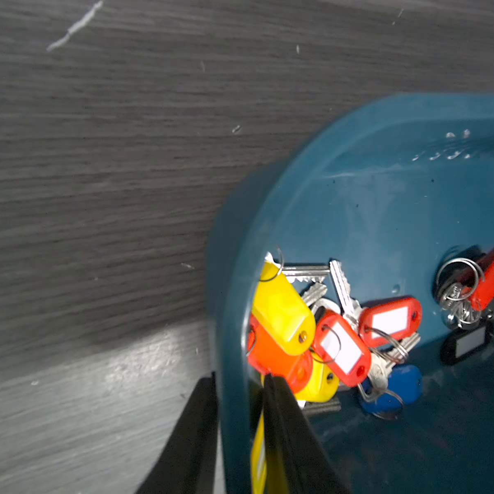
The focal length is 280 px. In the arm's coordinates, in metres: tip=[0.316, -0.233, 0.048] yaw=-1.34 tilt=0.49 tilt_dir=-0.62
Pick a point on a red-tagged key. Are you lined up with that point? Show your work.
Red-tagged key: pixel (341, 348)
Spot straight below the gripper: (207, 349)
Error right in the image ≈ 0.059 m
Error up in the image ≈ -0.003 m
Image right, in the arm's axes = (cos(yaw), sin(yaw)) = (cos(-1.34), sin(-1.34)) = (0.229, -0.973)
Image up, in the arm's axes = (-sin(yaw), cos(yaw)) = (0.973, 0.229)
Move = error right × image right + error up × image up = 0.059 × (0.229, -0.973) + (-0.003) × (0.973, 0.229) = (0.011, -0.058) m
Goal = tip + move = (0.316, -0.233) + (0.011, -0.058) = (0.327, -0.291) m
Distance to move = √(0.011² + (-0.058)²) = 0.059 m
Lined up (within 0.02 m)? 0.059 ≥ 0.02, so no
